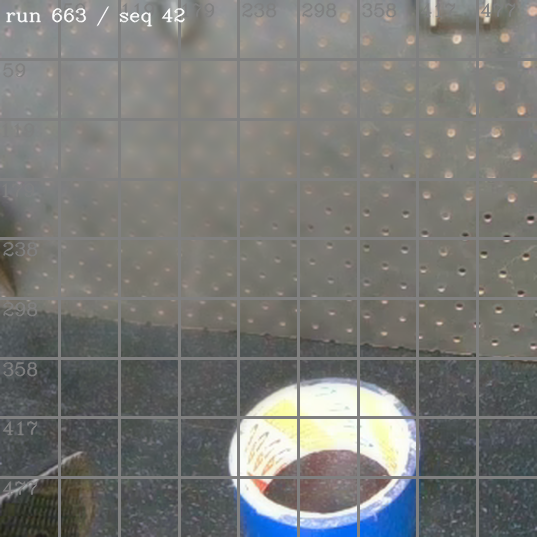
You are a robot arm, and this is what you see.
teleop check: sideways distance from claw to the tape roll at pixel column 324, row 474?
Should be 0.8 centimeters to the left.

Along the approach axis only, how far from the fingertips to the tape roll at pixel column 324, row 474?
About 13.7 centimeters, forward only.

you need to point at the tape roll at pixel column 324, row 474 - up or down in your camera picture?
Needs to go down.

